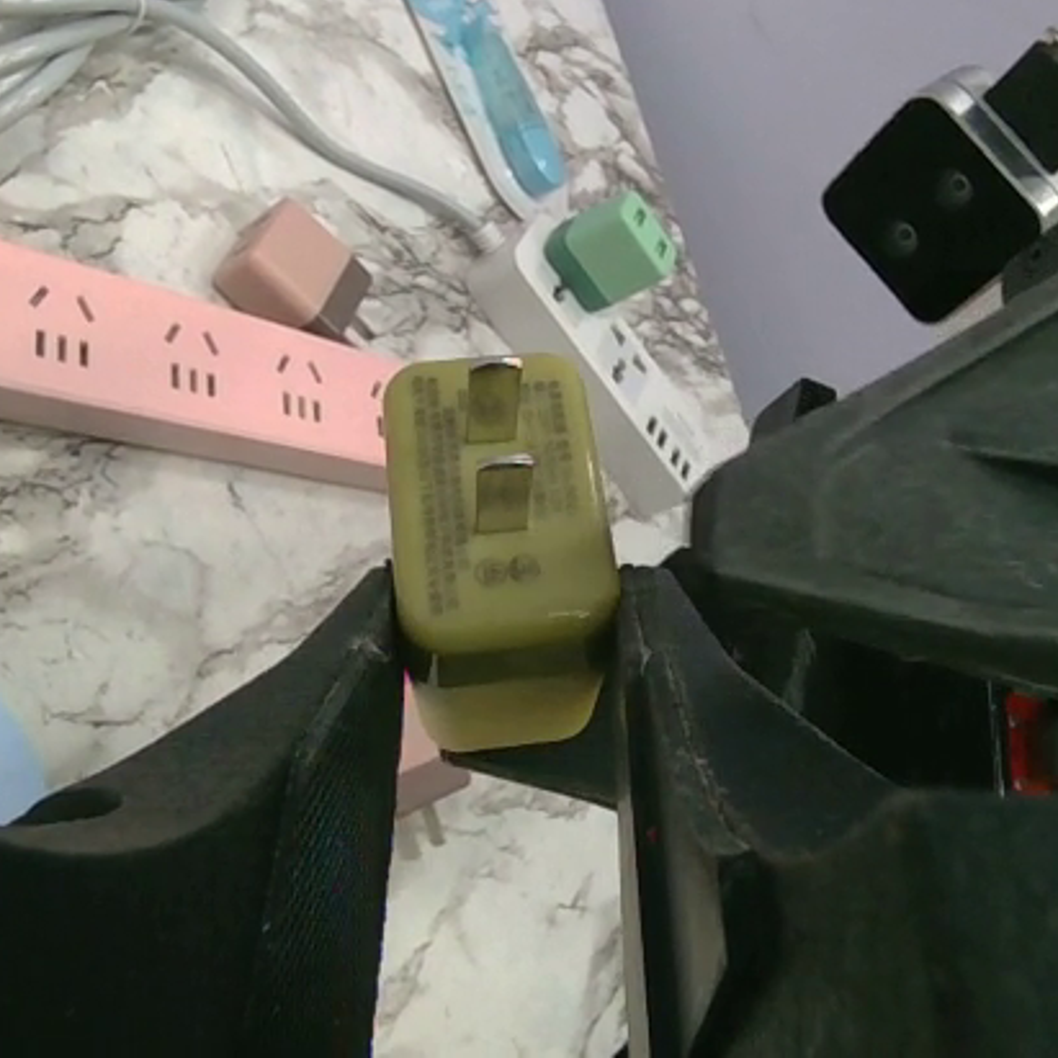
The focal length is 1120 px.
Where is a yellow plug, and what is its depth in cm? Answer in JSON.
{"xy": [500, 529], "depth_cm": 13.2}
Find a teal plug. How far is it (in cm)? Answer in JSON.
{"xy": [616, 253], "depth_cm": 50.5}
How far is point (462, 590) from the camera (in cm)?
12.9
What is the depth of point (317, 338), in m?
0.390
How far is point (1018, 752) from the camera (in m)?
0.178
